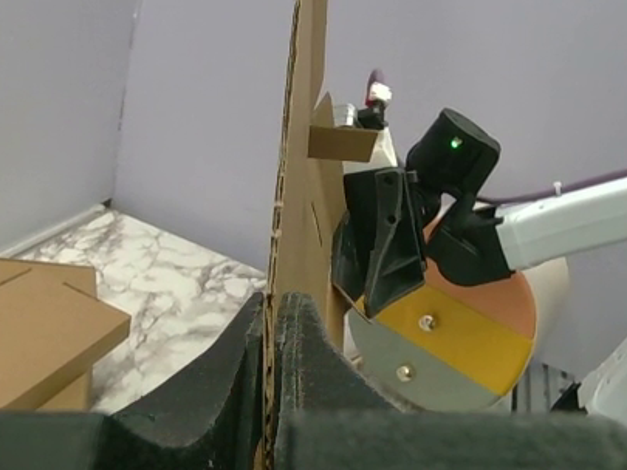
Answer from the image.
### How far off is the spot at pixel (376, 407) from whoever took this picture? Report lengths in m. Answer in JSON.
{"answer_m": 0.08}

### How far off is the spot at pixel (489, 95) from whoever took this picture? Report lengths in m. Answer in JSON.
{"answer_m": 0.82}

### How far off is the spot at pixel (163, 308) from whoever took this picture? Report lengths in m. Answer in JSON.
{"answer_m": 0.83}

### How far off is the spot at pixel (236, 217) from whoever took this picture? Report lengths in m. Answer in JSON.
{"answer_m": 1.03}

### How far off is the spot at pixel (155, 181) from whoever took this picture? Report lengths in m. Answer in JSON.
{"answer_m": 1.05}

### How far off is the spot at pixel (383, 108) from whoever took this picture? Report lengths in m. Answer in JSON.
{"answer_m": 0.53}

